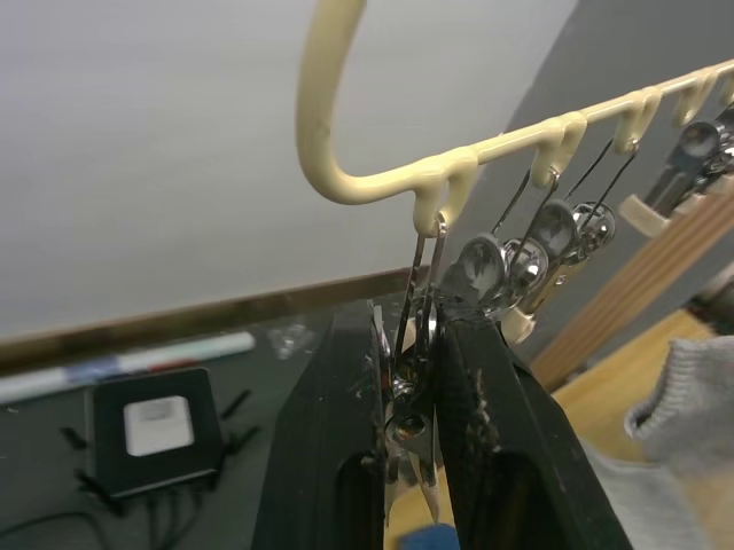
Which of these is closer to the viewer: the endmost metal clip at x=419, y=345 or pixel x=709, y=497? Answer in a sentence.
The endmost metal clip at x=419, y=345 is closer.

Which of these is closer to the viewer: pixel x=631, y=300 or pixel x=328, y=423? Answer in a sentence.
Pixel x=328, y=423 is closer.

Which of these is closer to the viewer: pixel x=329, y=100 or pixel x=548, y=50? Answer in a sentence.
Pixel x=329, y=100 is closer.

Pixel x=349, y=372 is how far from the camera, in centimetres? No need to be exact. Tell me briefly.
7cm from the camera.

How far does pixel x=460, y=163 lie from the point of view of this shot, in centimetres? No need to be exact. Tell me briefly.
Around 9cm.

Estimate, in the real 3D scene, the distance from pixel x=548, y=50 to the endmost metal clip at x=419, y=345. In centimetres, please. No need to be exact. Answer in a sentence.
It comes to 110cm.

